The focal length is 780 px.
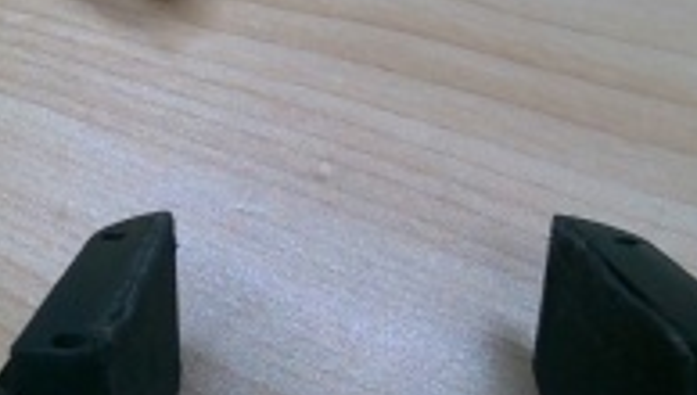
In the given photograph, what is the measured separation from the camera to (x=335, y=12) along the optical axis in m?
0.145

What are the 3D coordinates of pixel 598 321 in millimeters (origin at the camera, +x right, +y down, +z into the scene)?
(25, 13, 80)

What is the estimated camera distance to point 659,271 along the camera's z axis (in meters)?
0.079

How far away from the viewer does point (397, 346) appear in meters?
0.109

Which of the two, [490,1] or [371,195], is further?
[490,1]

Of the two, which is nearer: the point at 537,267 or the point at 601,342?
the point at 601,342

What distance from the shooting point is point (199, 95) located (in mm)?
132

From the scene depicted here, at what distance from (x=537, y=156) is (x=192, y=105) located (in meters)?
0.057

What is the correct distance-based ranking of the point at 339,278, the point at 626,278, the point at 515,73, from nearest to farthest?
the point at 626,278, the point at 339,278, the point at 515,73

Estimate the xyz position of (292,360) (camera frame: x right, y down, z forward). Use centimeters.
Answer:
(-0.8, 2.3, 10.7)

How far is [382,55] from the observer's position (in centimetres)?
14.0

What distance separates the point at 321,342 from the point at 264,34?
0.197 feet

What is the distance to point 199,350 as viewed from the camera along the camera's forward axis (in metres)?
0.107

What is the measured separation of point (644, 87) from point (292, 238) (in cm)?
6.8

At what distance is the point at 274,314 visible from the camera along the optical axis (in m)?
0.111

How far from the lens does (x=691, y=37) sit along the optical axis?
0.147 m

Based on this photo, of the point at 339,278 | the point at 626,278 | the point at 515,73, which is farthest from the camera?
the point at 515,73

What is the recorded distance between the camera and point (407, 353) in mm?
109

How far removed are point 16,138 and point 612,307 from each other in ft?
0.313

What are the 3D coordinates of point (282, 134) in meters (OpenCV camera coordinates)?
(-0.011, -0.010, 0.129)

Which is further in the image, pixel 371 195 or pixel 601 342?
pixel 371 195
